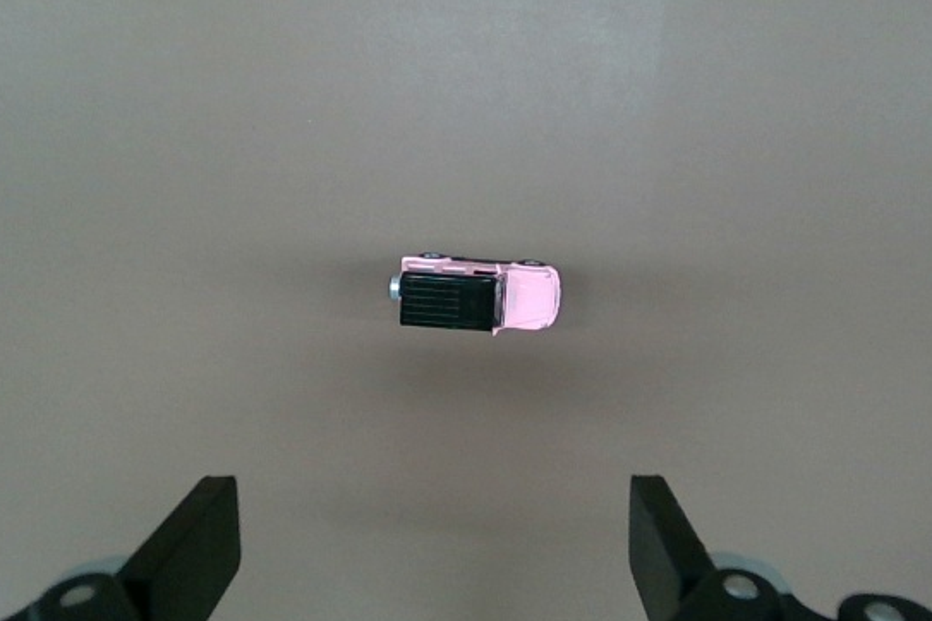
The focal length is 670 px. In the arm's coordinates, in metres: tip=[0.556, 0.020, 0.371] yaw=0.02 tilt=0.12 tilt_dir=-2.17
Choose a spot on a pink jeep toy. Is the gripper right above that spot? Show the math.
Pink jeep toy: at (443, 290)
Where the gripper would land: (498, 225)
Offset right in the image ≈ -0.039 m
Offset up in the image ≈ -0.038 m
Image right, in the arm's axes = (cos(yaw), sin(yaw)) = (cos(0.02), sin(0.02)) = (1.000, 0.020)
Image up, in the arm's axes = (-sin(yaw), cos(yaw)) = (-0.020, 1.000)
Move = offset right × image right + offset up × image up = -0.039 × (1.000, 0.020) + (-0.038) × (-0.020, 1.000) = (-0.038, -0.039) m
Target = tip + move = (0.556, 0.020) + (-0.038, -0.039) = (0.518, -0.019) m
Length of the move = √((-0.038)² + (-0.039)²) = 0.054 m
Lined up (within 0.02 m)? 0.054 ≥ 0.02, so no
